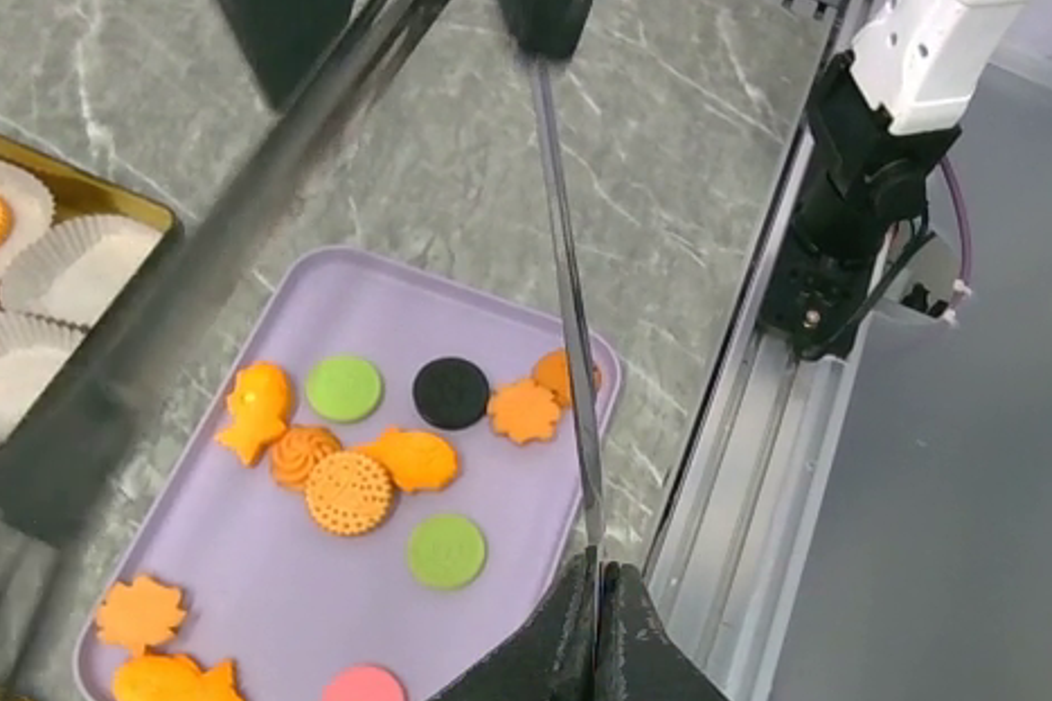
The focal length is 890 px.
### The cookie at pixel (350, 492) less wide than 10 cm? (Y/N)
Y

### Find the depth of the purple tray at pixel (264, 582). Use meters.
0.485

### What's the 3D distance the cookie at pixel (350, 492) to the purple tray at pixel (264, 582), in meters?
0.067

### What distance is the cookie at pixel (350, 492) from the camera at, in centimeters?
49.6

